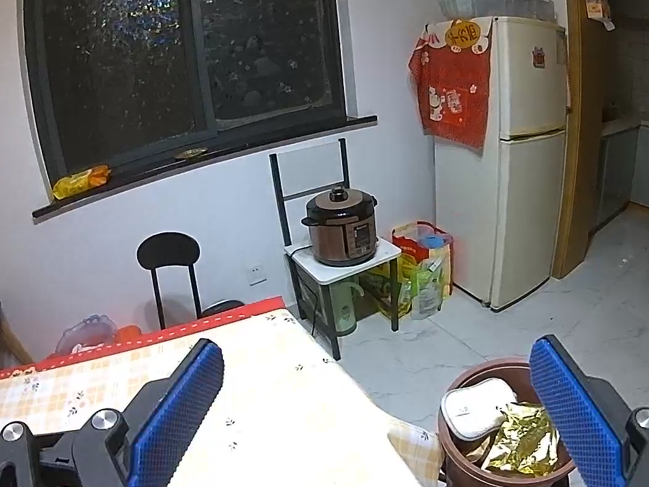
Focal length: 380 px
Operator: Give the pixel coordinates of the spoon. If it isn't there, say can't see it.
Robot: can't see it
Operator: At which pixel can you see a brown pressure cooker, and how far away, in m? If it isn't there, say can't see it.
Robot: x=342, y=226, 1.42 meters
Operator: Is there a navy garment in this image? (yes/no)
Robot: no
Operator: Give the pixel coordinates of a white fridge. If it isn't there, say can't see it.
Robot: x=506, y=166
